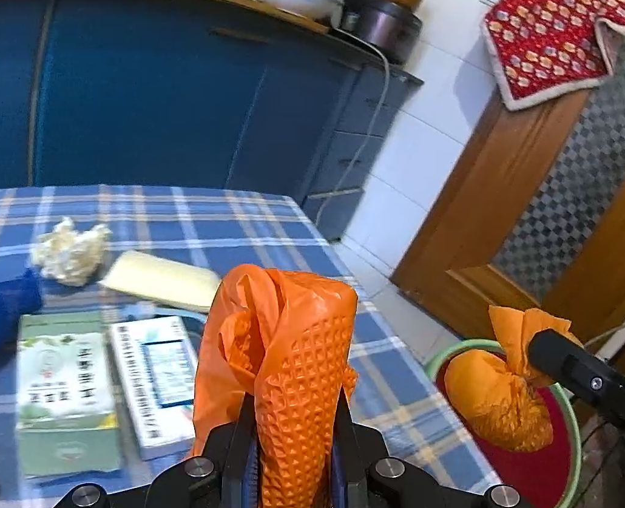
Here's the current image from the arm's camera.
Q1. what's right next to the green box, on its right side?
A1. a white and blue box

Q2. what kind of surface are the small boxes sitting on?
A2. They're on a table covered with a blue plaid tablecloth.

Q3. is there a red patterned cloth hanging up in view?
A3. yes, at the top right

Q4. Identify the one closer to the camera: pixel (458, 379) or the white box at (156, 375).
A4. Pixel (458, 379)

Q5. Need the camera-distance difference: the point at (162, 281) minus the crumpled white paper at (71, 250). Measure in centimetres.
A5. ~3.8 cm

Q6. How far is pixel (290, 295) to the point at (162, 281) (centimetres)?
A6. ~19.5 cm

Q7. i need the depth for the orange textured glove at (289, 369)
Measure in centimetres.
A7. ~8.2 cm

